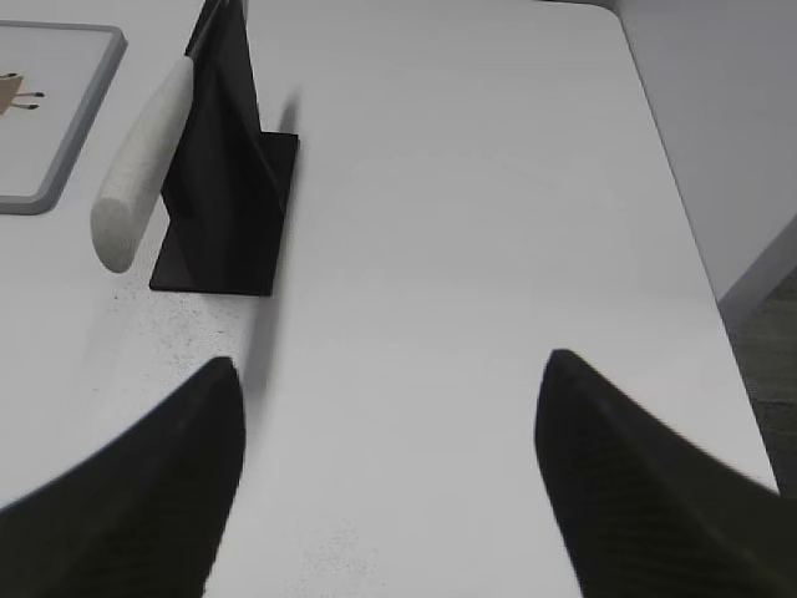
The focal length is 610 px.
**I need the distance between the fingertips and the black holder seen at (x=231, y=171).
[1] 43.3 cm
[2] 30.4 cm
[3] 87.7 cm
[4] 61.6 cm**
2

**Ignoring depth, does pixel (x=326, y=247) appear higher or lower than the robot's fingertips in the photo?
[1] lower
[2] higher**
2

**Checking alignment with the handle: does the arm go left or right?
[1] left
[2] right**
1

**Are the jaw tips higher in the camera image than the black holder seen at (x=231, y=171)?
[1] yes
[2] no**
2

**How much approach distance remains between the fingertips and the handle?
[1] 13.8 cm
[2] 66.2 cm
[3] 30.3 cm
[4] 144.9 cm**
1

